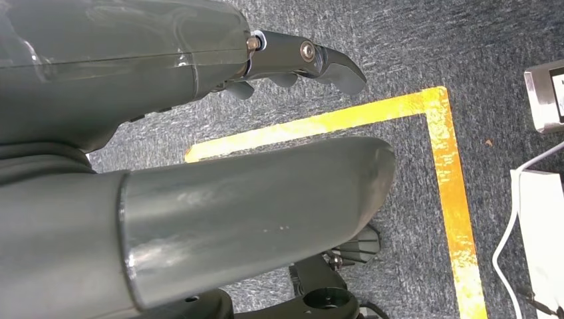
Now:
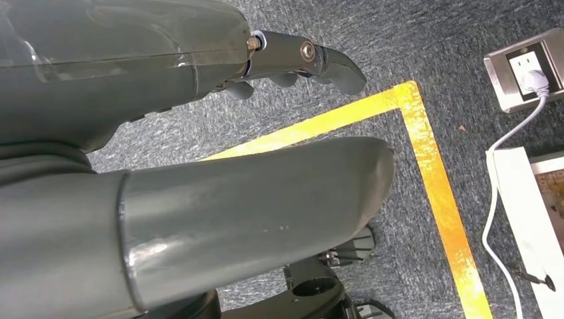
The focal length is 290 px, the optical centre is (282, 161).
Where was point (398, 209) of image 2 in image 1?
[408, 216]
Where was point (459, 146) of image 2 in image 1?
[483, 161]
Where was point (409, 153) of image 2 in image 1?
[428, 162]
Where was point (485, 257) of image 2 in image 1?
[493, 277]
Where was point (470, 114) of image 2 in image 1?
[500, 129]
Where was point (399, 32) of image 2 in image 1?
[436, 33]
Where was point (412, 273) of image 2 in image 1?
[414, 282]
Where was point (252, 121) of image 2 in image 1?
[268, 107]
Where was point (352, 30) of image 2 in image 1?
[386, 25]
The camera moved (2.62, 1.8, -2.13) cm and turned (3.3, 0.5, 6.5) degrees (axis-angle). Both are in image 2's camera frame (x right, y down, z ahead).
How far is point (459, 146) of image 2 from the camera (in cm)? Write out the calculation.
In image 1: (483, 161)
Lens distortion: small
Corrected for the turn = (483, 161) rotated by (-3.3, -0.5, -6.5) degrees = (479, 155)
Shift in x = 479 − 459 = 20 px
Pixels from centre = 479 − 282 = 197 px
Depth = (focal length × move right − pixels from centre × move ahead) ÷ shift = (290 × 2.62 − 197 × (-2.13)) ÷ 20 = (759.8 − (-419.61)) ÷ 20 = 1179.41 ÷ 20 = 59.0 cm
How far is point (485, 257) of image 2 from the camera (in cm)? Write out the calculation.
In image 1: (493, 277)
Lens distortion: small
Corrected for the turn = (493, 277) rotated by (-3.3, -0.5, -6.5) degrees = (507, 271)
Shift in x = 507 − 485 = 22 px
Pixels from centre = 507 − 282 = 225 px
Depth = (focal length × move right − pixels from centre × move ahead) ÷ shift = (290 × 2.62 − 225 × (-2.13)) ÷ 22 = (759.8 − (-479.25)) ÷ 22 = 1239.05 ÷ 22 = 56.3 cm
